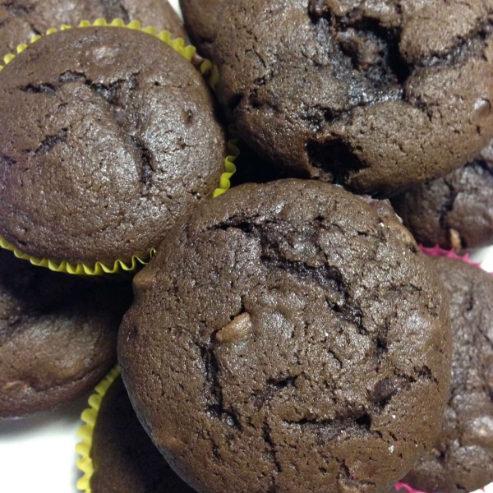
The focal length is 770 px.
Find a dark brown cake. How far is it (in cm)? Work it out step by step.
Position in the image: (127, 452)
Edges: (102, 401), (149, 492)
Size in pixels = √((149 − 102)² + (492 − 401)²) = 102 px
Physical size ≈ 2.2 cm
Depth = focal length × physical size ÷ size in pixels = 770 × 2.2 ÷ 102 = 16.6 cm
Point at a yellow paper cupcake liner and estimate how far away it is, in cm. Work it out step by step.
Position in the image: (90, 430)
Edges: (79, 489), (117, 366)
Size in pixels = √((117 − 79)² + (489 − 366)²) = 129 px
Physical size ≈ 3.0 cm
Depth = focal length × physical size ÷ size in pixels = 770 × 3.0 ÷ 129 = 17.9 cm
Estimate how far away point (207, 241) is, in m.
0.15
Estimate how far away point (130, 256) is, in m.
0.15
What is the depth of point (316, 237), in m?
0.14
